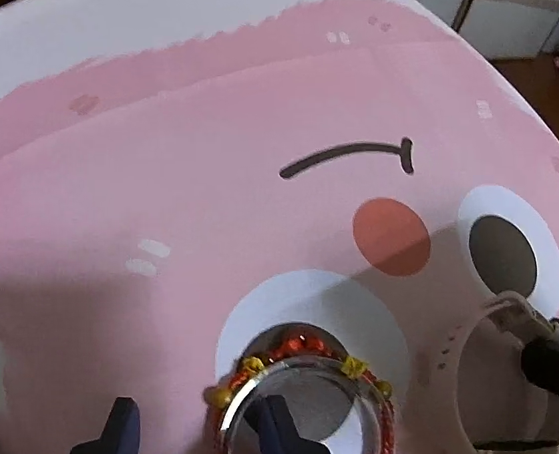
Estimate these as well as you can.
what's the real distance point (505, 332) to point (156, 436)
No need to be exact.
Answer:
I'd say 14 cm.
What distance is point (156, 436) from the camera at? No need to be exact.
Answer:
Roughly 11 cm.
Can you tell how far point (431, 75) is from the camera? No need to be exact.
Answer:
The depth is 22 cm.
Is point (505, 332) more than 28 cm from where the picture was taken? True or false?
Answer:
false
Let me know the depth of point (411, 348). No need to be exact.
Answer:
Approximately 14 cm.
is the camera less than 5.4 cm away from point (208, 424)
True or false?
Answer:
false
